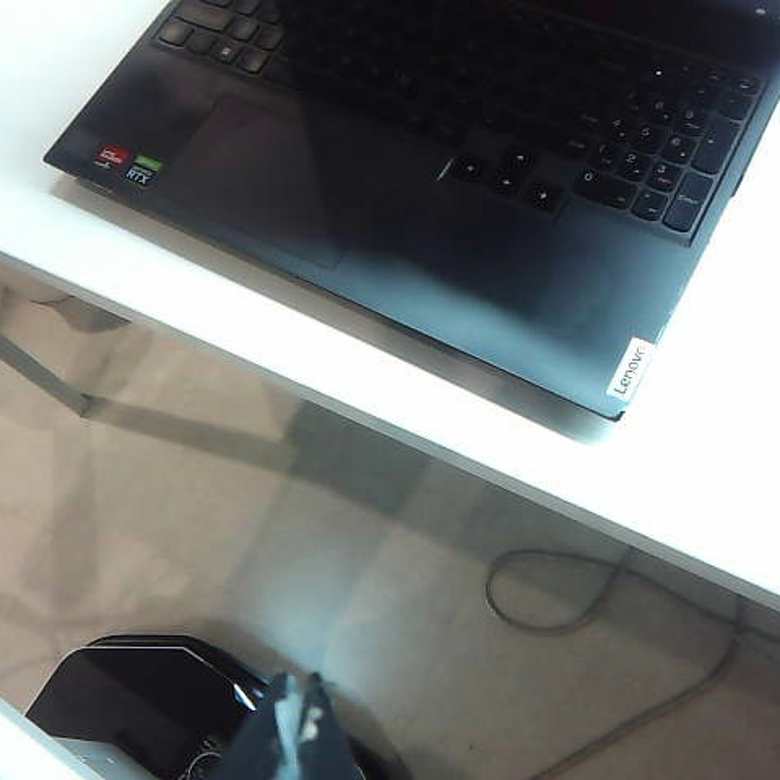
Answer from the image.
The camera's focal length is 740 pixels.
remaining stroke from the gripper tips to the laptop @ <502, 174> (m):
0.332
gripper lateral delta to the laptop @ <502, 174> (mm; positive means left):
-77
